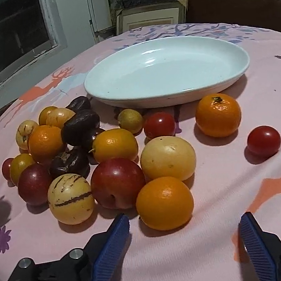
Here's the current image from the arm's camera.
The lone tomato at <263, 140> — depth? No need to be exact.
14 cm

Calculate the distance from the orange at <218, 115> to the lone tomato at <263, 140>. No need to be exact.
5 cm

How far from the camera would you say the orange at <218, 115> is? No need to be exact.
16 cm

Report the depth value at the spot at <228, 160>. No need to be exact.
15 cm

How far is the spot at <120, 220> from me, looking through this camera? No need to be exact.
11 cm

